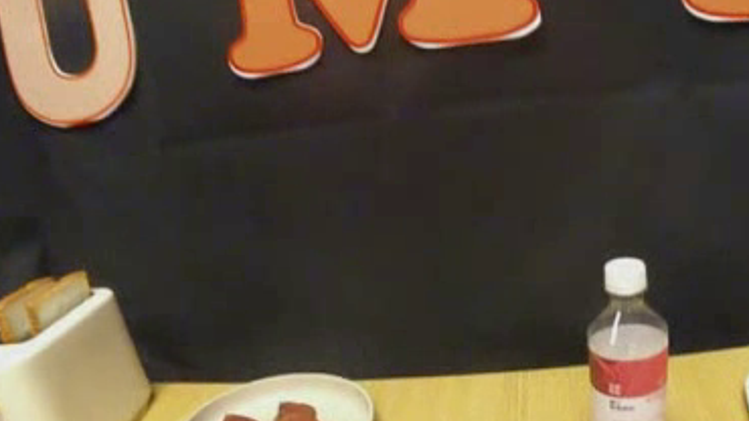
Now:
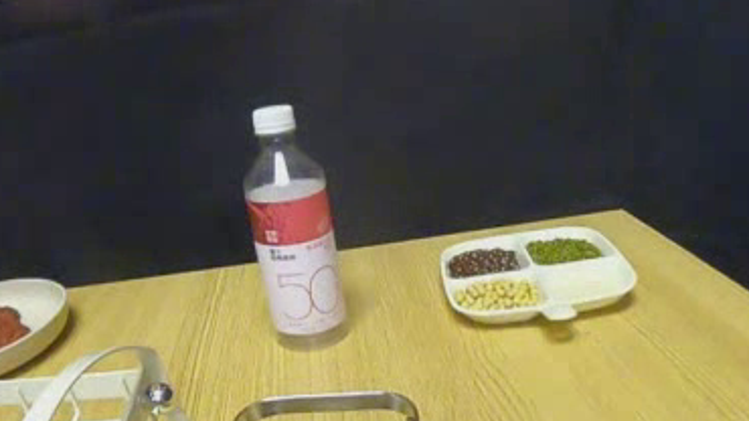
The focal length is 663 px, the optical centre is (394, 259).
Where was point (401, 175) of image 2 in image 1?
[700, 287]
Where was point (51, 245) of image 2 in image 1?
[336, 332]
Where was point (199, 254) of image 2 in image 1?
[495, 354]
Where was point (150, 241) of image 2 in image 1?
[442, 334]
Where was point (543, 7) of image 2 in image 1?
out of view
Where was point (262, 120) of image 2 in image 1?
[613, 275]
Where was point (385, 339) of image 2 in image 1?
out of view
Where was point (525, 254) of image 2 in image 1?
out of view
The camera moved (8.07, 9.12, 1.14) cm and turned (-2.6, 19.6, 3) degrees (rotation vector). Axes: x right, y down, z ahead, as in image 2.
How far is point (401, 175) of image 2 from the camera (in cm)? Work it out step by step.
In image 1: (700, 287)
Lens distortion: too large to triangulate
Estimated depth: about 72.6 cm
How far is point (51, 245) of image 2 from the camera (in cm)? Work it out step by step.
In image 1: (336, 332)
Lens distortion: too large to triangulate
Estimated depth: about 71.4 cm
